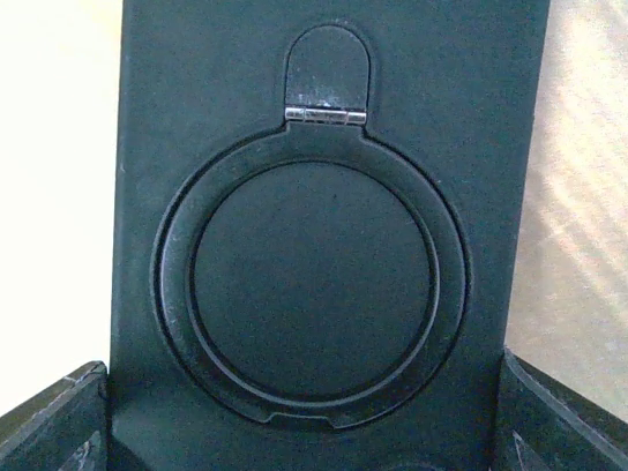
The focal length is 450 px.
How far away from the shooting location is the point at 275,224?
8.2cm

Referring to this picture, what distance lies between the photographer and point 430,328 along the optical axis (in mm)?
84

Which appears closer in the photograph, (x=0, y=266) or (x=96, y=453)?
(x=96, y=453)

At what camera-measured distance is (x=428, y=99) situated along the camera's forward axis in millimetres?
81

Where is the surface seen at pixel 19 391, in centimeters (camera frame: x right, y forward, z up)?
(-6.9, 10.2, -3.7)

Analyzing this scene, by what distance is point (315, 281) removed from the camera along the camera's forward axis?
83 millimetres

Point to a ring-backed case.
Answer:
(319, 261)

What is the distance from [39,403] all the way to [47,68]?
0.220 ft

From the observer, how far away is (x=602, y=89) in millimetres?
91

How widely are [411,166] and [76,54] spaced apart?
72mm

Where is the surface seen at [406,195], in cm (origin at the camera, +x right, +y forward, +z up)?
(1.7, 8.2, 0.7)

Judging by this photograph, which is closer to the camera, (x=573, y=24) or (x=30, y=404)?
(x=30, y=404)

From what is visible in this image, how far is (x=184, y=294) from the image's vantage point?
8.2 centimetres

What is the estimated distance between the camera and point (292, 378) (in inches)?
3.29

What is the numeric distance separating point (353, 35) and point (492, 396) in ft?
0.233

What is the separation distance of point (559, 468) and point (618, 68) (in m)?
0.077

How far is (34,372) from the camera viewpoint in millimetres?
102
